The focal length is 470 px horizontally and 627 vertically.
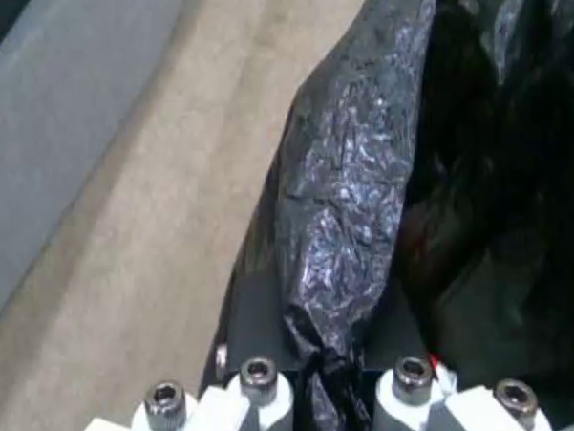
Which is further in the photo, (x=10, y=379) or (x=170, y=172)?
(x=170, y=172)

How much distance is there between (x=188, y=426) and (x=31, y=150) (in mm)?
492

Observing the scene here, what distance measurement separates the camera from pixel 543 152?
0.592 ft

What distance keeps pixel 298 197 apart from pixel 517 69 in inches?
3.51

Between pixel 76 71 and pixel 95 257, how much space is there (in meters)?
0.16

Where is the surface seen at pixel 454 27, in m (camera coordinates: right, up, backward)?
(0.049, 0.041, -0.142)

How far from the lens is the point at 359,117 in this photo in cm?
11.9

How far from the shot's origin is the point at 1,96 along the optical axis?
439 millimetres

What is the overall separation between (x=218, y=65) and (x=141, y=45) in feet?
0.38

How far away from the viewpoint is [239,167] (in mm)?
618

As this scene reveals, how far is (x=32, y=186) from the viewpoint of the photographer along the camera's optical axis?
1.673 feet

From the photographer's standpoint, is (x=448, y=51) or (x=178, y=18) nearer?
(x=448, y=51)

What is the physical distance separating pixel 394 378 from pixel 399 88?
5.7cm

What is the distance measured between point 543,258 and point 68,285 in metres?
0.49

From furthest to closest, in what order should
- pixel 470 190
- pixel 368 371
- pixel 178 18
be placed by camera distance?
pixel 178 18, pixel 470 190, pixel 368 371

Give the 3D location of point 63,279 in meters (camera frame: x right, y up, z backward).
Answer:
(-0.263, -0.056, -0.535)

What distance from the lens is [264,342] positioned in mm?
100

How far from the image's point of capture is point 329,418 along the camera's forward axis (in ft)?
0.31

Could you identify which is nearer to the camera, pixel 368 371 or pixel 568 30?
pixel 368 371

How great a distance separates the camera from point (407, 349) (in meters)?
0.10

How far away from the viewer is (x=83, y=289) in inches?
20.86

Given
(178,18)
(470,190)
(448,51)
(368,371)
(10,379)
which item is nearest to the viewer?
(368,371)

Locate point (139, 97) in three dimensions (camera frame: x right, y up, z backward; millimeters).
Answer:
(-211, 125, -671)
